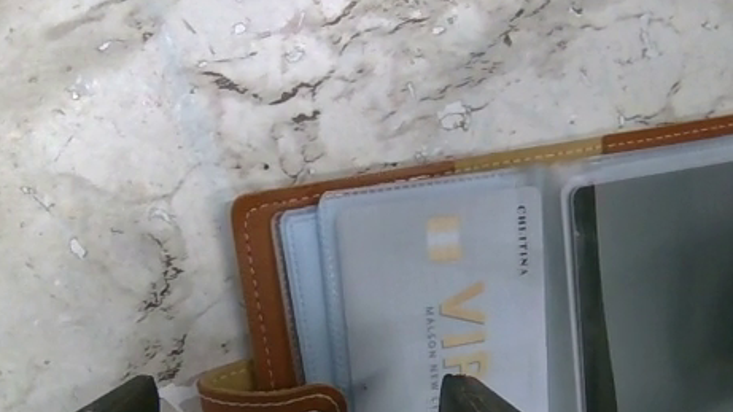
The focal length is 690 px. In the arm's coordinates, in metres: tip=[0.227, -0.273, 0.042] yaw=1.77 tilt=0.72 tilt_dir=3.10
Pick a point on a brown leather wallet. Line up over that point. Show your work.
Brown leather wallet: at (267, 408)
Where the gripper would land: (284, 365)
Error right in the image ≈ -0.006 m
Error up in the image ≈ -0.007 m
Image right, in the arm's axes = (cos(yaw), sin(yaw)) = (cos(1.77), sin(1.77)) = (-0.198, 0.980)
Image up, in the arm's axes = (-sin(yaw), cos(yaw)) = (-0.980, -0.198)
Move = error right × image right + error up × image up = -0.006 × (-0.198, 0.980) + (-0.007) × (-0.980, -0.198) = (0.008, -0.004) m
Goal = tip + move = (0.227, -0.273) + (0.008, -0.004) = (0.235, -0.277) m
Distance to move = √(0.008² + (-0.004)²) = 0.009 m
Lined up before the move (within 0.02 m)? 0.009 < 0.02, so yes
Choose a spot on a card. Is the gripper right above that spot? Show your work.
Card: at (441, 252)
Where the gripper would land: (284, 365)
Error right in the image ≈ 0.039 m
Error up in the image ≈ 0.028 m
Image right, in the arm's axes = (cos(yaw), sin(yaw)) = (cos(1.77), sin(1.77)) = (-0.198, 0.980)
Image up, in the arm's axes = (-sin(yaw), cos(yaw)) = (-0.980, -0.198)
Move = error right × image right + error up × image up = 0.039 × (-0.198, 0.980) + 0.028 × (-0.980, -0.198) = (-0.035, 0.033) m
Goal = tip + move = (0.227, -0.273) + (-0.035, 0.033) = (0.192, -0.240) m
Distance to move = √((-0.035)² + 0.033²) = 0.048 m
Lined up (within 0.02 m)? 0.048 ≥ 0.02, so no
